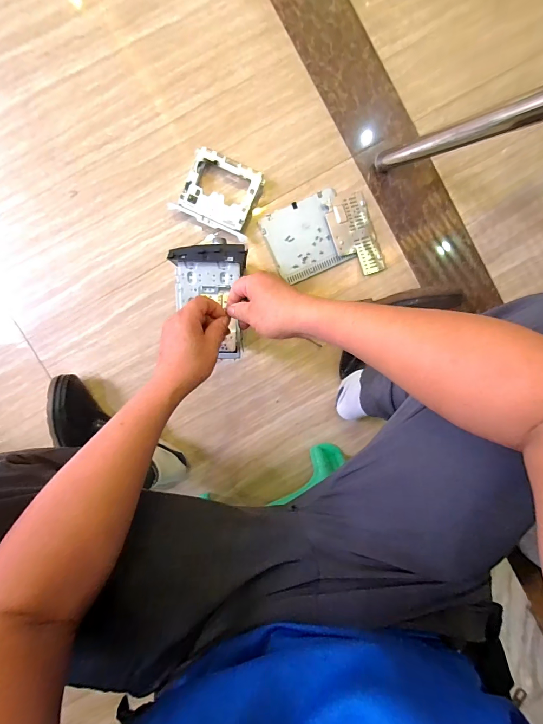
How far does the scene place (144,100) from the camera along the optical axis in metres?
0.705

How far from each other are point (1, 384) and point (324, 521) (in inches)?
28.71

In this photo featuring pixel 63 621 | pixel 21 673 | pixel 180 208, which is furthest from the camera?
pixel 180 208

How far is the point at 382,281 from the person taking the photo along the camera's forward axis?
29.13 inches

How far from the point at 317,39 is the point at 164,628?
41.33 inches

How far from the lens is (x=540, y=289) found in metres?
0.748

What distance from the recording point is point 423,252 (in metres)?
0.735

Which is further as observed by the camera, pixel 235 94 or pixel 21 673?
pixel 235 94

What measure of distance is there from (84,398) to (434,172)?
887mm

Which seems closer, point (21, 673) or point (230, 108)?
point (21, 673)

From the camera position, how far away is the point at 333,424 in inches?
29.29

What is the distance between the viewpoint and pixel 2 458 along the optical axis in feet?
1.169

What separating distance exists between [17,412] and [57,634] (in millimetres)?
586

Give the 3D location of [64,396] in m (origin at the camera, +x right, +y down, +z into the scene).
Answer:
(-0.405, 0.069, 0.648)

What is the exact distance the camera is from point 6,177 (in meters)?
0.710

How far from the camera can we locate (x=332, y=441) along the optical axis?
757 millimetres

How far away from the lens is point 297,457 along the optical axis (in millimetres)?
755

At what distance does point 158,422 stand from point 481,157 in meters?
0.841

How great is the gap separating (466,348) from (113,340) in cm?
68.9

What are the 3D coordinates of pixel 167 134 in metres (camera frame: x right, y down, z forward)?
(-0.225, -0.489, 0.709)

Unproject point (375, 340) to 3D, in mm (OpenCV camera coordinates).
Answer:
(95, -20, 302)

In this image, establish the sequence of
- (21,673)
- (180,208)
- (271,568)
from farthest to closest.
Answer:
(180,208)
(271,568)
(21,673)

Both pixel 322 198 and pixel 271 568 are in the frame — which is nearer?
pixel 271 568
